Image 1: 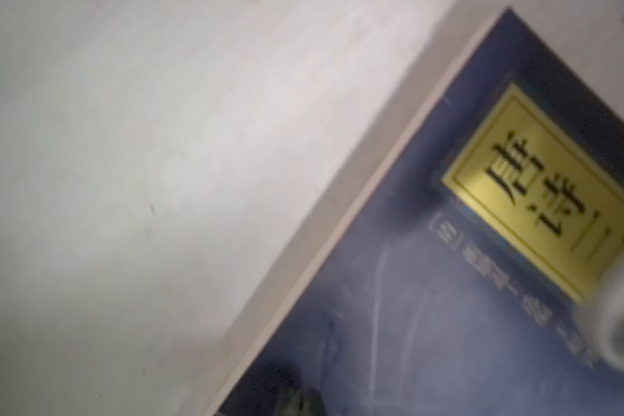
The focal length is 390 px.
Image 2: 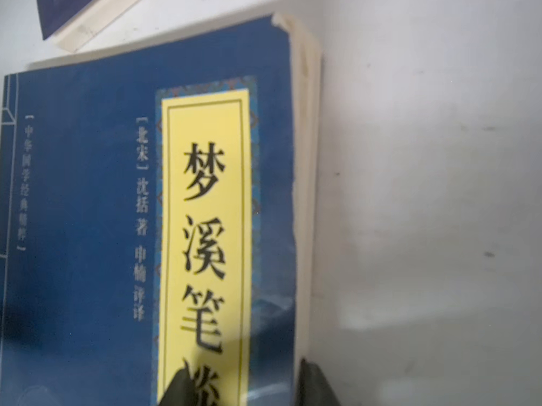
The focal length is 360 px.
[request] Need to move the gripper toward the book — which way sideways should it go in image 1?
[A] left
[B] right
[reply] B
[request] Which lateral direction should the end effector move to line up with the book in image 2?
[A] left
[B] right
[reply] A
